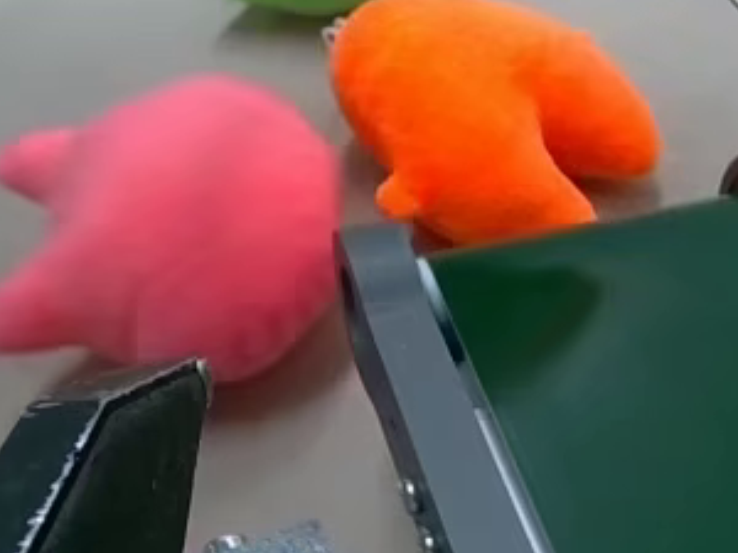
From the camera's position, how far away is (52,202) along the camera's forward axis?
259mm

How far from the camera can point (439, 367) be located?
0.19 m

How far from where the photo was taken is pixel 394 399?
187 millimetres

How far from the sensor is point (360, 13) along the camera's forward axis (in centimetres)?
31.9

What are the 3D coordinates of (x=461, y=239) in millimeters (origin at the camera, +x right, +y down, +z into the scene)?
(27, -11, 282)

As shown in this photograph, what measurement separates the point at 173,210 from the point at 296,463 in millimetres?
72

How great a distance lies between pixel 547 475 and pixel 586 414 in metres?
0.02

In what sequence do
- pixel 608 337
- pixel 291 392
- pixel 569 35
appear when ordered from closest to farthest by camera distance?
pixel 608 337, pixel 291 392, pixel 569 35

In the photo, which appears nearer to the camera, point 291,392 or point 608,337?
point 608,337

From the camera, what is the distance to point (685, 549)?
0.16 m

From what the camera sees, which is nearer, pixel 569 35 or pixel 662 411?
pixel 662 411

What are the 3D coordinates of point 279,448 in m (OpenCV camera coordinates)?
(-0.023, 0.044, 0.248)

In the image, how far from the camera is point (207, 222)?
256mm

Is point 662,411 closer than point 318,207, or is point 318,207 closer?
point 662,411

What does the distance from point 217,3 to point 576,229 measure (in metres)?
0.24

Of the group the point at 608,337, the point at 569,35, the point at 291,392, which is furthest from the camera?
the point at 569,35

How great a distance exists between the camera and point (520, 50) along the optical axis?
301 millimetres

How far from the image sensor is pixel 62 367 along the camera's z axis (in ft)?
0.90

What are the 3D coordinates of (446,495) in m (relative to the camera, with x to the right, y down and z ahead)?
(0.014, 0.039, 0.170)

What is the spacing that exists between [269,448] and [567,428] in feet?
0.31

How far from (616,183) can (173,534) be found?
0.25 meters

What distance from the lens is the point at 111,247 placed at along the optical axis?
0.813ft

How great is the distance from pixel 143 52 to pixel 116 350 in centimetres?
17.5
